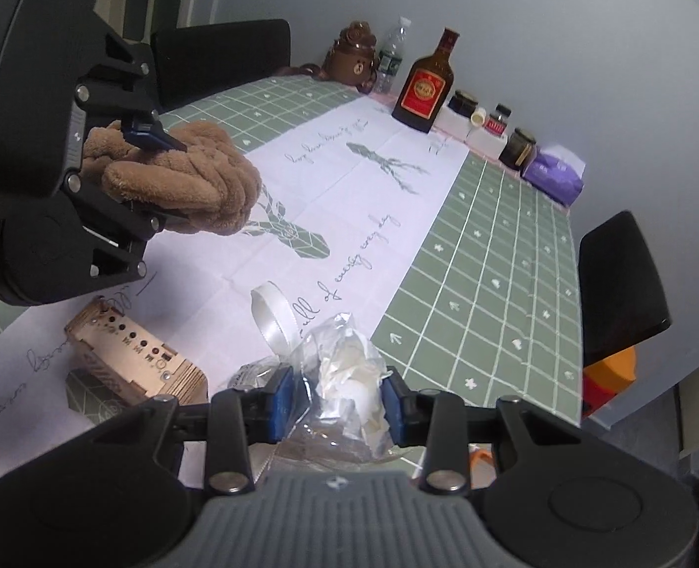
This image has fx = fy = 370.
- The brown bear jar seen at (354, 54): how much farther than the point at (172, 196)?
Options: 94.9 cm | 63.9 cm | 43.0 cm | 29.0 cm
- 63.9 cm
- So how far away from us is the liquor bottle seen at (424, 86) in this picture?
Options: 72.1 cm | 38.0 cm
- 72.1 cm
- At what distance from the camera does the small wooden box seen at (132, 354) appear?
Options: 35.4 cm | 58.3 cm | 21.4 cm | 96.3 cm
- 21.4 cm
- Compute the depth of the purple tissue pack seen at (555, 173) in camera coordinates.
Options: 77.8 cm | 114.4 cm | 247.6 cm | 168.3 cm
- 77.8 cm
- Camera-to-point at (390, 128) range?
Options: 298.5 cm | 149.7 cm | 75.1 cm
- 75.1 cm
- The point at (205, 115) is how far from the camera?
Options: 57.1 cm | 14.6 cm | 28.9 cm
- 57.1 cm
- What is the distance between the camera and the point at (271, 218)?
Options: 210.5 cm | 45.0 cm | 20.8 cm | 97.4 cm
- 45.0 cm
